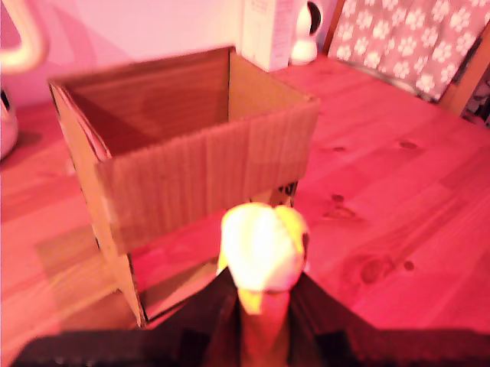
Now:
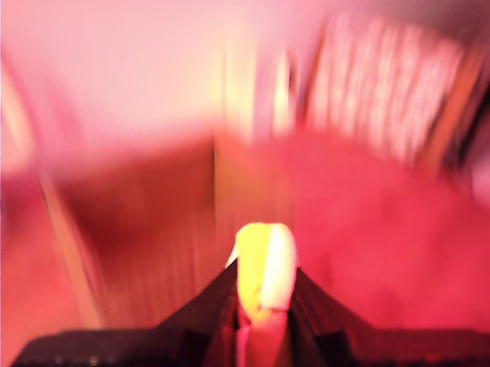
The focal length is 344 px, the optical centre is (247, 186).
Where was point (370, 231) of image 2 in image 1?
[389, 166]
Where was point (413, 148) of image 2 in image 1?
[441, 87]
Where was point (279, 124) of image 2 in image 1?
[299, 57]
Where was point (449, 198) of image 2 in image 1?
[476, 138]
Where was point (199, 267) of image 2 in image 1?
[210, 166]
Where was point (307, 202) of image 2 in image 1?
[324, 136]
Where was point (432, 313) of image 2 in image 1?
[447, 246]
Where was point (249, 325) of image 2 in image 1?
moved
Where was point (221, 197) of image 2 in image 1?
[236, 113]
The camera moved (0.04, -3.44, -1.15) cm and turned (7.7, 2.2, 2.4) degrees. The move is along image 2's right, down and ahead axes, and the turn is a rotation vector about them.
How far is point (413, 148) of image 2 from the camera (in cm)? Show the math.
Same point in image 1: (441, 87)
Lens distortion: small
With the camera's turn undone = (441, 87) rotated by (-7.7, -2.2, -2.4) degrees = (415, 130)
Shift in y = 130 - 148 = -18 px
Pixels from centre = 130 - 186 = -56 px
Depth = (focal length · move down - pixels from centre · move ahead) / shift = (344 · (-3.44) - (-56) · (-1.15)) / (-18) = (-1183.36 - 64.4) / (-18) = -1247.76 / (-18) = 69.3 cm
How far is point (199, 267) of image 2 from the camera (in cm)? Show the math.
Same point in image 1: (210, 166)
Lens distortion: small
With the camera's turn undone = (210, 166) rotated by (-7.7, -2.2, -2.4) degrees = (197, 214)
Shift in y = 214 - 267 = -53 px
Pixels from centre = 214 - 186 = 28 px
Depth = (focal length · move down - pixels from centre · move ahead) / shift = (344 · (-3.44) - 28 · (-1.15)) / (-53) = (-1183.36 - (-32.2)) / (-53) = -1151.16 / (-53) = 21.7 cm
